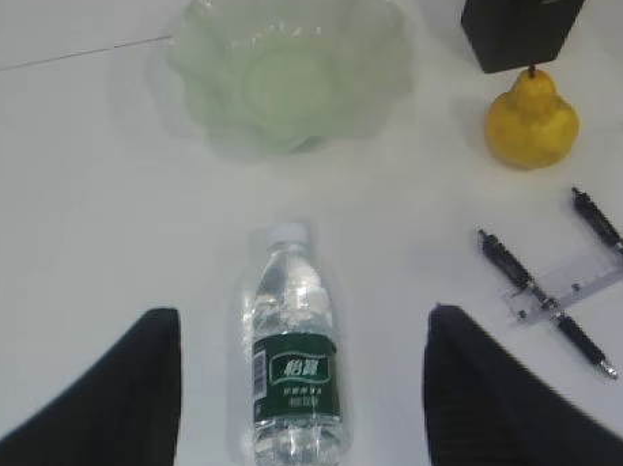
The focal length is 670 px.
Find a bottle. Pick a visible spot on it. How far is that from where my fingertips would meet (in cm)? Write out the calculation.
Where the fingertips would meet: pixel (301, 354), depth ≈ 12.0 cm
Bottle: pixel (295, 401), depth ≈ 44.3 cm
Ahead = object depth - fingertip depth = 44.3 - 12.0 = 32.3 cm
Right of the fingertips ≈ 0.3 cm
Down from the fingertips ≈ 11.5 cm
Straight-line distance = √(ahead² + right² + down²) = √(32.3² + 0.3² + 11.5²) = 34.3 cm
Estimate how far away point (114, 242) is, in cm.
57.0
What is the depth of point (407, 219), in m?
0.572
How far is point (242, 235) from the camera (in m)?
0.570
